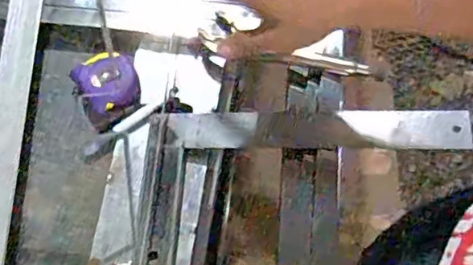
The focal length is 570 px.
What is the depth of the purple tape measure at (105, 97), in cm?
68.8
